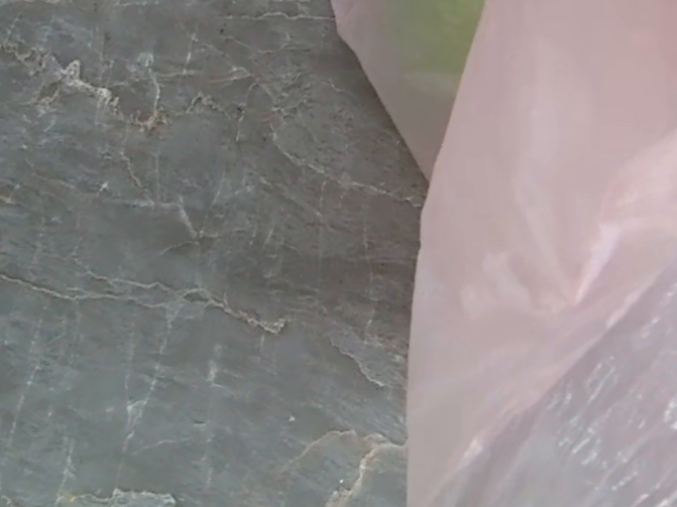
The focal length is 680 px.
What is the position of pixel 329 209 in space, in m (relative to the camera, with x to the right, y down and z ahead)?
(-0.003, -0.016, 0.246)

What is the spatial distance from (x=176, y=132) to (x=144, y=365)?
76mm

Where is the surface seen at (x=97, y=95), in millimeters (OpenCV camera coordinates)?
(-85, -53, 237)

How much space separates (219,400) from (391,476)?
2.48 inches

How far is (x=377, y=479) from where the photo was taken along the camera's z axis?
23.3cm

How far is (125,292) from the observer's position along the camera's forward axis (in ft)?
0.74

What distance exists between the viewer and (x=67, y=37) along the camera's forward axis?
0.24 metres

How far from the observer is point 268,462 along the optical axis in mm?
227

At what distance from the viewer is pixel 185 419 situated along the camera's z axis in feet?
0.73

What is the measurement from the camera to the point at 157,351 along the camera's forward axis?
8.89 inches

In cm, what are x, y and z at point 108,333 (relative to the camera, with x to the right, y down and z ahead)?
(-7.5, 2.3, 22.4)

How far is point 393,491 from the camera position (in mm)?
233

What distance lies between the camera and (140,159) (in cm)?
23.6

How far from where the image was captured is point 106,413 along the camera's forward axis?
220mm
